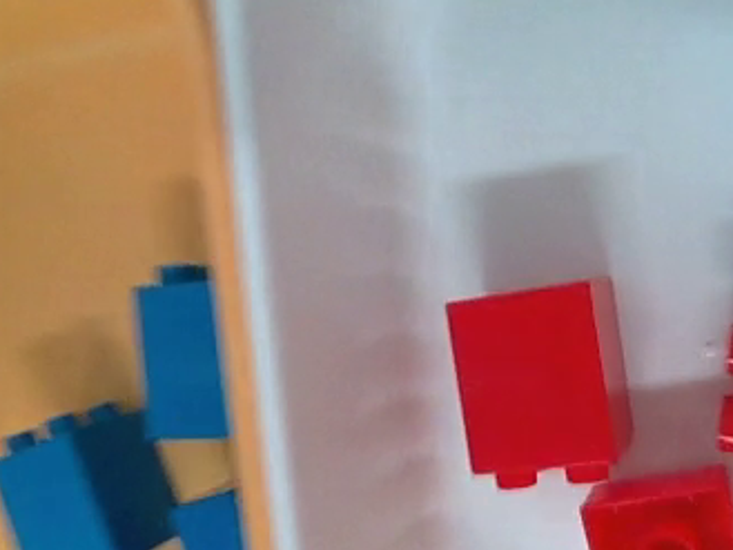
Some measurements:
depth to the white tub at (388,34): 206 mm.
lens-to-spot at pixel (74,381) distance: 268 mm.
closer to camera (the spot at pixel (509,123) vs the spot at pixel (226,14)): The spot at pixel (226,14).
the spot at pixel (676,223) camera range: 197 mm.
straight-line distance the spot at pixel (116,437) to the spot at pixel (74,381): 37 mm.
